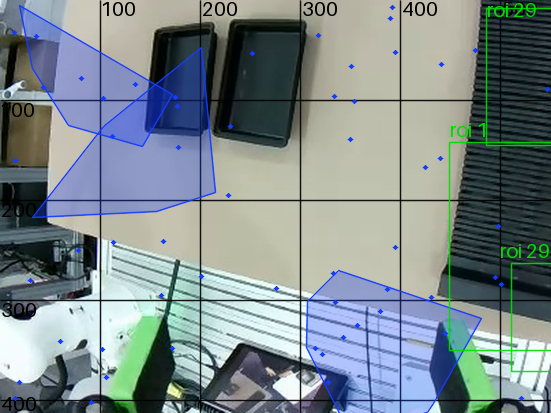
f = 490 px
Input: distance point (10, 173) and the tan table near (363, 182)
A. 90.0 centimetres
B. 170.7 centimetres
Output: B.
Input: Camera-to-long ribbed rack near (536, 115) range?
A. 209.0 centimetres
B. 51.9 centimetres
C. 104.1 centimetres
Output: B.
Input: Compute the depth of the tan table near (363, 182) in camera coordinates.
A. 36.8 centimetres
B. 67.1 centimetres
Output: B.
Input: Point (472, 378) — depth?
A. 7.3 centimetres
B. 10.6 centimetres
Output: B.
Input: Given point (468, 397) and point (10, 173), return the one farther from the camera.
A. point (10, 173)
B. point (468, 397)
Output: A.
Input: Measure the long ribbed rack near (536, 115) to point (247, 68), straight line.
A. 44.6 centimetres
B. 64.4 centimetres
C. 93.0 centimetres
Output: A.
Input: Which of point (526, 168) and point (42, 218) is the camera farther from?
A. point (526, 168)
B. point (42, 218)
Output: B.
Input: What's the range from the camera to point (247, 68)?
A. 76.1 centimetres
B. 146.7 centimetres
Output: A.
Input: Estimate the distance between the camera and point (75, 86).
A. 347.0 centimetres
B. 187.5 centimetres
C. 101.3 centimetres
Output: C.
